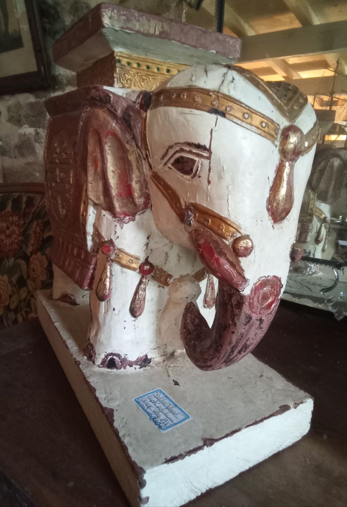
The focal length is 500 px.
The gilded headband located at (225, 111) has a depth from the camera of 596 millimetres.
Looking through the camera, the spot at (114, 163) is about 753 millimetres away.
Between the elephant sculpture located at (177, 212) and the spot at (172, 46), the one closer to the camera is the elephant sculpture located at (177, 212).
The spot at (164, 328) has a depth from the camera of 877 millimetres.
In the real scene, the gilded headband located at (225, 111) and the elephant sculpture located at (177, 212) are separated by 149 millimetres, point to point.
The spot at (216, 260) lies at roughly 637 millimetres from the camera.
